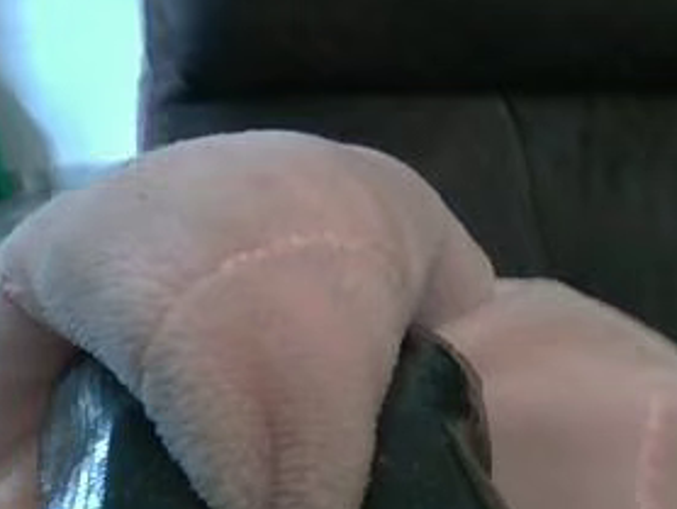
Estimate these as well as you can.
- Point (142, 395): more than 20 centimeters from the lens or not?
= Nope
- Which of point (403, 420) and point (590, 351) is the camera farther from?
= point (590, 351)
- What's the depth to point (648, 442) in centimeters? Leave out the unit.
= 10.9
